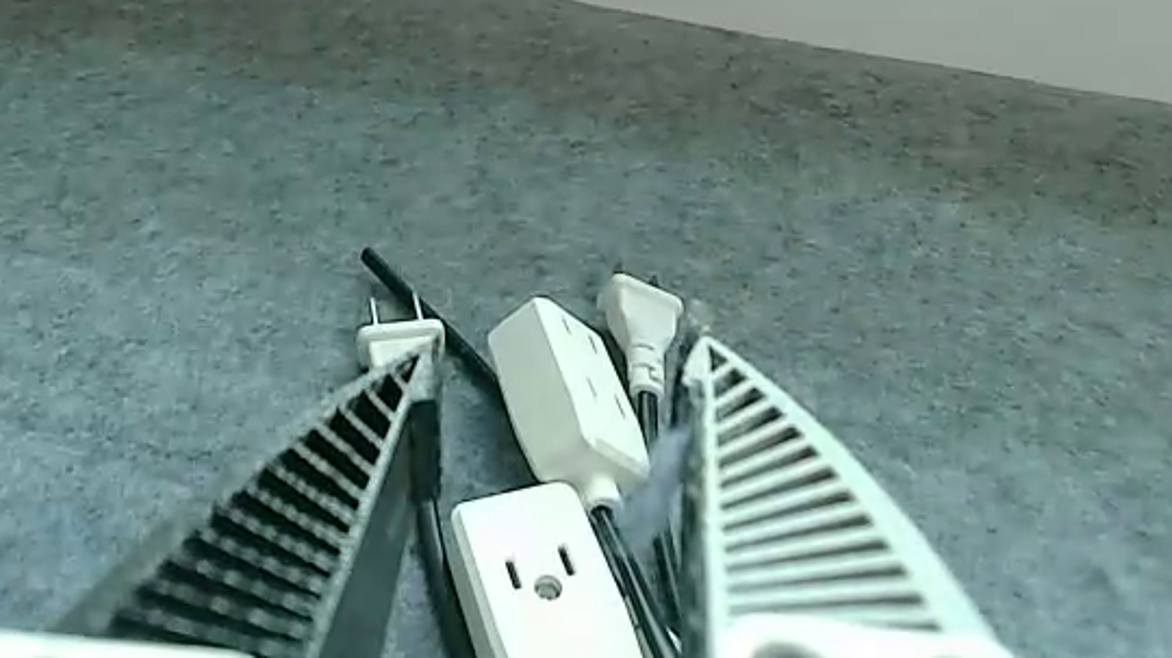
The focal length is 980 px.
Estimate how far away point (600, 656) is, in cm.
18.0
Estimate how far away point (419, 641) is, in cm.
20.2
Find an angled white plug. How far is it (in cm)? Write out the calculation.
Location: (548, 617)
Endpoints: (472, 639), (619, 594)
Size in pixels = √((619 - 472)² + (639 - 594)²) = 154 px
True size ≈ 3.0 cm
Depth = focal length · true size / size in pixels = 980 · 3.0 / 154 = 19.1 cm
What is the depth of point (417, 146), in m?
0.339
